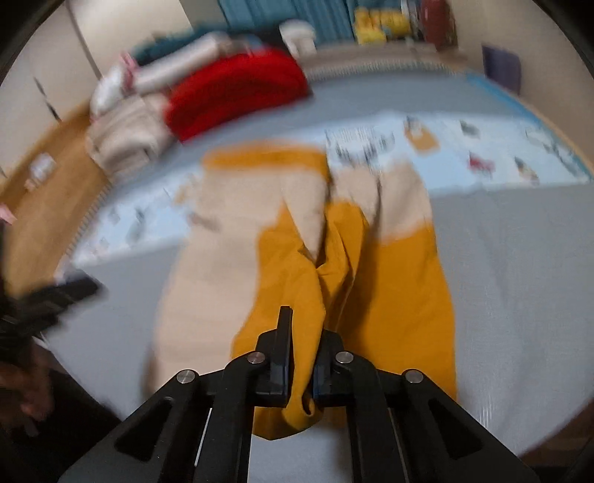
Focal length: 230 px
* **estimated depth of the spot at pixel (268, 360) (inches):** 3.1
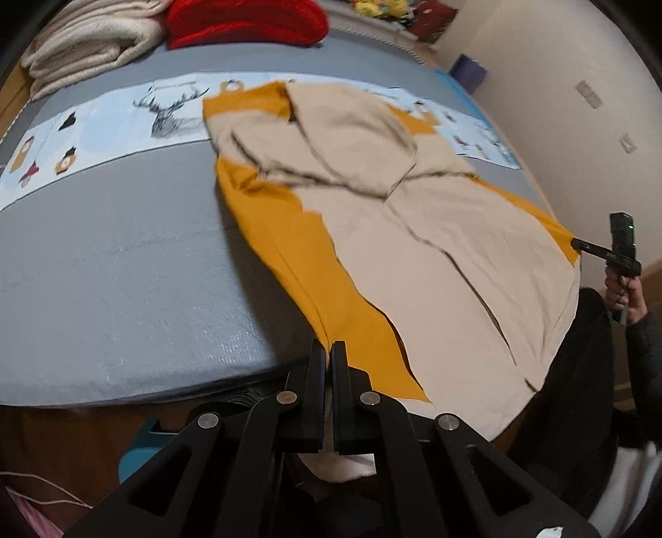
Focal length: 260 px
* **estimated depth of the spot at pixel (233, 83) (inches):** 17.7
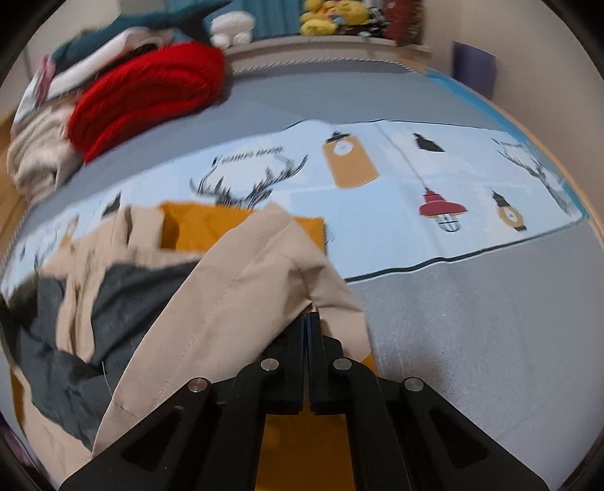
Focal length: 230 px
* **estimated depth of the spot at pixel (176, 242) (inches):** 9.8
